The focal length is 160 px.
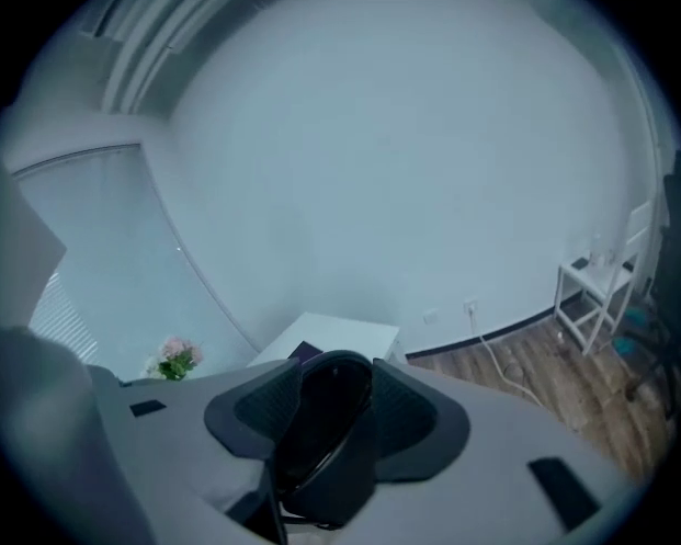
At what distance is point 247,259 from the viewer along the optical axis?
1051 millimetres

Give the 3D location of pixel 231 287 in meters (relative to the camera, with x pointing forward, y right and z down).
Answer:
(1.016, -0.749, 0.103)

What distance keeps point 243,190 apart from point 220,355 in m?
1.018

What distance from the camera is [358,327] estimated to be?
609 millimetres

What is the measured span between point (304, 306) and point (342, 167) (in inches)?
34.97

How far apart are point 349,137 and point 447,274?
84.1cm

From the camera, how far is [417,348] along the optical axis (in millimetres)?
1073

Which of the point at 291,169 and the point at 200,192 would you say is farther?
the point at 200,192

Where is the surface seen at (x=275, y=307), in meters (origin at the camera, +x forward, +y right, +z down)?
(1.170, -0.483, 0.261)

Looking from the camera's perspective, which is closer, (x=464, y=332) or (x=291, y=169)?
(x=291, y=169)

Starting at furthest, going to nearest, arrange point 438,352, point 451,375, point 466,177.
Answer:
point 438,352 → point 451,375 → point 466,177

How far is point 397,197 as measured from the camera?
705 millimetres

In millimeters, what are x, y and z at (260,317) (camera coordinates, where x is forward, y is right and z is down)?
(1129, -594, 332)

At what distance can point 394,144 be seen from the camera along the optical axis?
598 millimetres

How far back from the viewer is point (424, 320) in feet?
3.167

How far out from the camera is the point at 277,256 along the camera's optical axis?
3.251ft

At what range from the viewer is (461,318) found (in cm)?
89.8

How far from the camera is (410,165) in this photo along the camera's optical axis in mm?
624

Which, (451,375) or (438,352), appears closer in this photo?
(451,375)

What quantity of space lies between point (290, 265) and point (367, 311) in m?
0.573

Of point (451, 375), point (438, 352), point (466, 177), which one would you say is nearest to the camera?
point (466, 177)

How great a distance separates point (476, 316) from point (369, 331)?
0.835 metres

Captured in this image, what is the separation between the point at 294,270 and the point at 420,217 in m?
0.769
